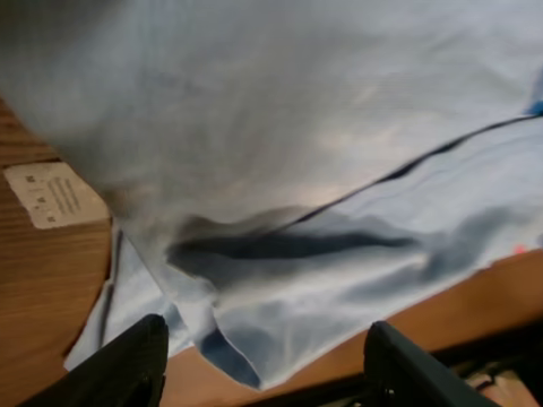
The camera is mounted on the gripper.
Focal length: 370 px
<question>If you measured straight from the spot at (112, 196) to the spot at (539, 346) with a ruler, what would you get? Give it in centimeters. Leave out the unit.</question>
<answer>52.0</answer>
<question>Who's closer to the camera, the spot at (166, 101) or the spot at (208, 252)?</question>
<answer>spot at (166, 101)</answer>
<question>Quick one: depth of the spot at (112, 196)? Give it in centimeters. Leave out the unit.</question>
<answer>11.6</answer>
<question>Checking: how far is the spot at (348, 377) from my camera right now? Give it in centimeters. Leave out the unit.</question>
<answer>37.6</answer>
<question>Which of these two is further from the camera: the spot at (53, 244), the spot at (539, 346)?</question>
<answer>spot at (539, 346)</answer>
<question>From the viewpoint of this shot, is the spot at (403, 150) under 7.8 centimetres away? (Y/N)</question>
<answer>N</answer>
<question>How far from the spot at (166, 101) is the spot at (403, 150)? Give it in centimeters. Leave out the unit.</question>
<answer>8.6</answer>
